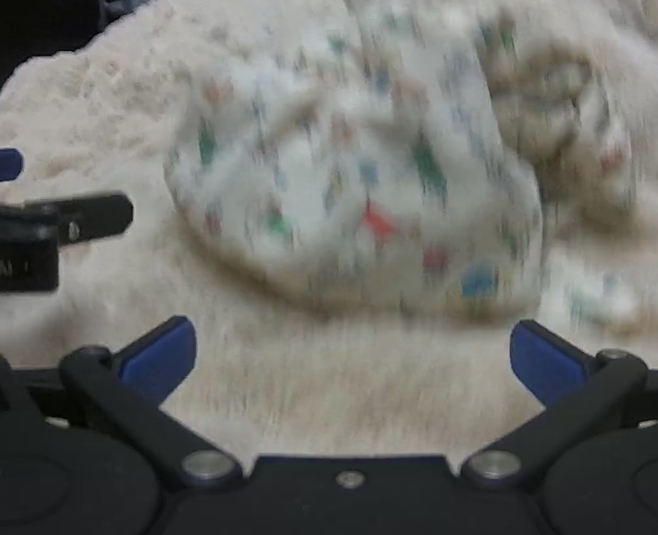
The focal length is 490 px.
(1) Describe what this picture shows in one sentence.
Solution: A crumpled white cloth with a small multicoloured print lies on a fluffy cream surface, with a black gripper with blue pads in the foreground.
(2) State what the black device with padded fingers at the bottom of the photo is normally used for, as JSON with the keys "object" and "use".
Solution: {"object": "gripper", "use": "grasping and holding things"}
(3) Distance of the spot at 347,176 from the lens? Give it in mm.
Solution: 197 mm
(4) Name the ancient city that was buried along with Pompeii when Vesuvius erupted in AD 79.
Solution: Herculaneum
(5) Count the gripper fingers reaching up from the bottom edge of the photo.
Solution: Two fingers
